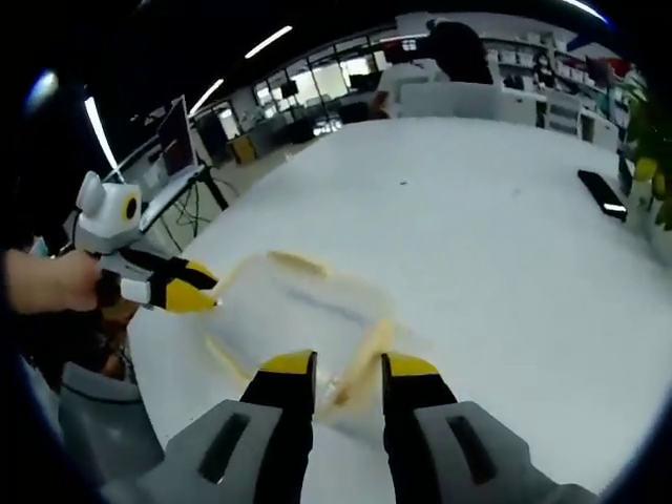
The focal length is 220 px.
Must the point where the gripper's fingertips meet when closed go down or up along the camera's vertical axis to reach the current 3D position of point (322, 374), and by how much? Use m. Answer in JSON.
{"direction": "down", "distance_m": 0.057}

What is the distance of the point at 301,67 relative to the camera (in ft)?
12.30

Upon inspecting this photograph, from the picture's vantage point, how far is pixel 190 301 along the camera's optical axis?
0.16m

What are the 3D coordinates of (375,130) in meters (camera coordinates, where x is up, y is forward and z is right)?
(0.464, 0.733, 0.115)

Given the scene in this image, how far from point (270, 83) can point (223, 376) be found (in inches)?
239.43

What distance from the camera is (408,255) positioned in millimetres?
263

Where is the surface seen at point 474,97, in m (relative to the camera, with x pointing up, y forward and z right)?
(0.642, 0.617, 0.526)

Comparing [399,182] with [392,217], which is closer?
[392,217]

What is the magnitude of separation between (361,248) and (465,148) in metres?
0.40

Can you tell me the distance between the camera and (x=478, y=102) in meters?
0.62

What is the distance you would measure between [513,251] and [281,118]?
5.50 metres

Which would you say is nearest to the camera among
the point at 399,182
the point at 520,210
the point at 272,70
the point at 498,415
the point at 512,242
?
the point at 498,415

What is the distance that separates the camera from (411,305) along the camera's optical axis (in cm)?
21.5

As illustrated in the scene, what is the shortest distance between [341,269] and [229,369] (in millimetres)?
190

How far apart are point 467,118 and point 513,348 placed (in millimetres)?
920

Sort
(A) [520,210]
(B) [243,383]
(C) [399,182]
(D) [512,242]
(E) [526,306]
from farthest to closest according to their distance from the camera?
(C) [399,182]
(A) [520,210]
(D) [512,242]
(B) [243,383]
(E) [526,306]

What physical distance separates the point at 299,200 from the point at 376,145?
0.31 m

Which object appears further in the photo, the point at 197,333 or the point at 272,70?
the point at 272,70

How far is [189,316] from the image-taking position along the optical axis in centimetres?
30.1

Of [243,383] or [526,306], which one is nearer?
[526,306]

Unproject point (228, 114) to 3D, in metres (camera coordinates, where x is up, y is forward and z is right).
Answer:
(3.592, 4.299, -2.973)

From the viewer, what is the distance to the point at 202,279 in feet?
0.71

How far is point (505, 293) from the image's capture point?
7.26 inches

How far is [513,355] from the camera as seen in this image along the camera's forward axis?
0.14 metres

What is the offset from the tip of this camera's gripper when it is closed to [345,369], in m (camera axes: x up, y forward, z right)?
(-0.050, 0.059, -0.010)

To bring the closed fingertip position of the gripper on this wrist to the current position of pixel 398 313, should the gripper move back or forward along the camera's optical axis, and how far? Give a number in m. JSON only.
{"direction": "forward", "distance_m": 0.085}

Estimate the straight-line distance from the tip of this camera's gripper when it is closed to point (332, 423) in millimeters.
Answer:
95
